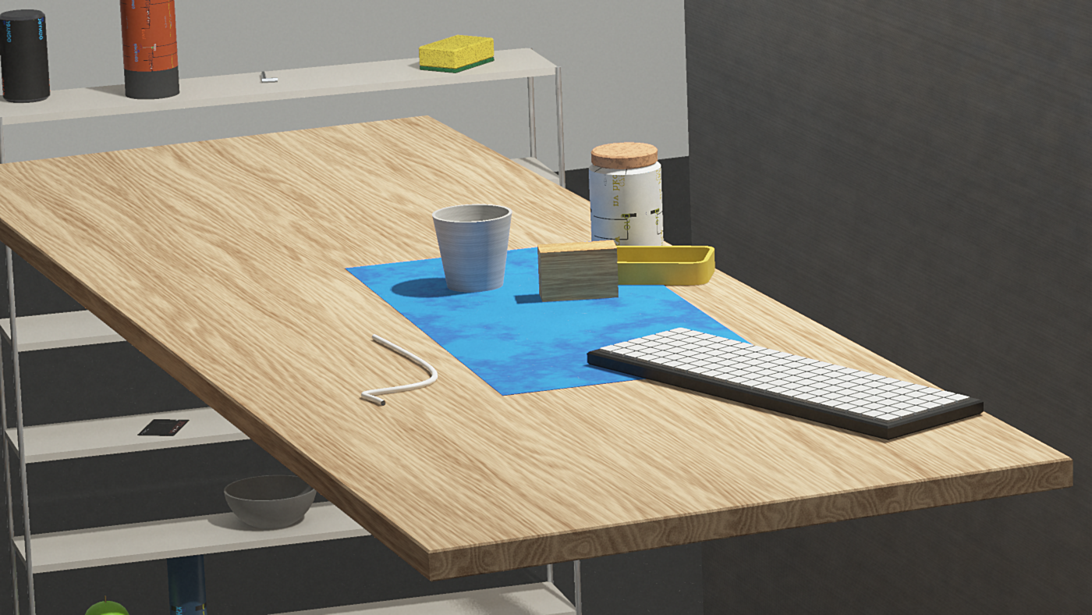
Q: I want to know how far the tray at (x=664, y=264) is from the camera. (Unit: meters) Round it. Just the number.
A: 5.3
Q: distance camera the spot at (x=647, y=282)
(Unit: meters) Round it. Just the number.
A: 5.3
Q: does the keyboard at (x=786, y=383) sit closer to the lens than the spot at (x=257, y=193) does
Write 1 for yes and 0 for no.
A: 1
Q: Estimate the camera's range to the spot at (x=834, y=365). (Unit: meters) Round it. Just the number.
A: 4.9
